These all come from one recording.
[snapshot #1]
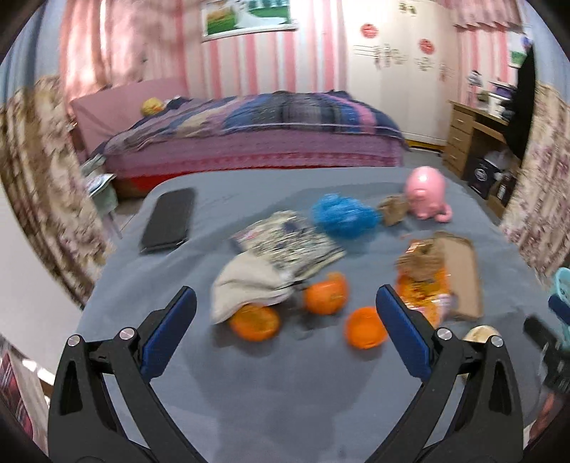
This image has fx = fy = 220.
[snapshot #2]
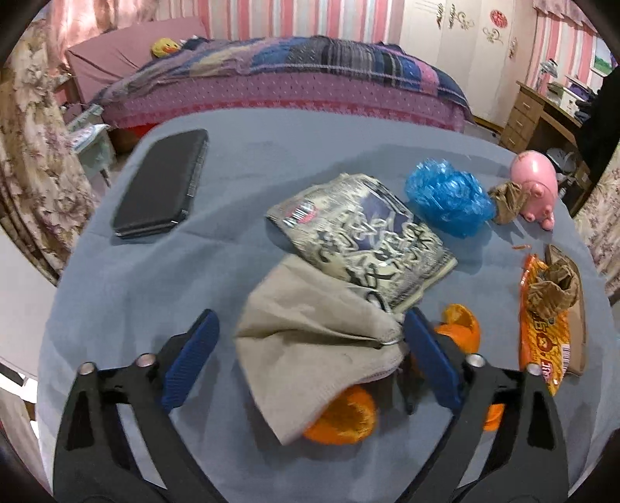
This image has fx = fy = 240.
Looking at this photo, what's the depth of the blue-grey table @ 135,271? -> 14.0 cm.
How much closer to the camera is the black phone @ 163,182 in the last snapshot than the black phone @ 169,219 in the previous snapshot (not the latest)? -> 13.5 cm.
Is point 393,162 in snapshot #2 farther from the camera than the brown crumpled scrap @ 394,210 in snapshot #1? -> No.
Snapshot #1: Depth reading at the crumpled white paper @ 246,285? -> 21.4 cm.
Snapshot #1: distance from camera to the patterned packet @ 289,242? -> 27.1 cm.
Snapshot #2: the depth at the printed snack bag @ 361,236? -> 15.6 cm.
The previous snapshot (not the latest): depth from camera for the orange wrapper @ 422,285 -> 21.2 cm.
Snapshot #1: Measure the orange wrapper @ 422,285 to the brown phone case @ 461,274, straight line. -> 7.9 cm.
